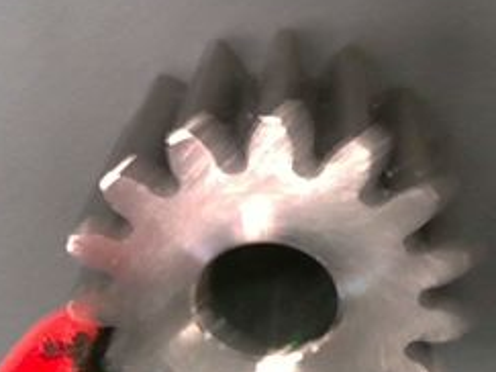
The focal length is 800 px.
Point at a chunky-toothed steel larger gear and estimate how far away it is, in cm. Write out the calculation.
Pixel: (215, 193)
Edges: (91, 312), (439, 182)
Apparent size = sqrt((439 - 91)^2 + (312 - 182)^2) = 371 px
Actual size: about 4.2 cm
Distance = focal length * actual size / apparent size = 800 * 4.2 / 371 = 9.1 cm
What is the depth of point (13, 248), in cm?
11.6
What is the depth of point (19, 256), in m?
0.116
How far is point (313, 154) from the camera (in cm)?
8.7
